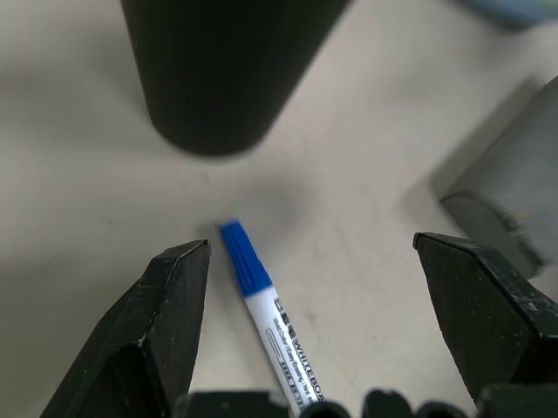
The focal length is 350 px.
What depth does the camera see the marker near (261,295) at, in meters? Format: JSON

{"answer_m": 0.139}

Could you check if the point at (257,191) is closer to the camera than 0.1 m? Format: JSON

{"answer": false}

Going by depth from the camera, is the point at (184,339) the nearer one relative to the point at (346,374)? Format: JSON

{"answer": true}

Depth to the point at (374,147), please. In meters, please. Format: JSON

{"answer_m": 0.192}

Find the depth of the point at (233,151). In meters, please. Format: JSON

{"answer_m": 0.163}

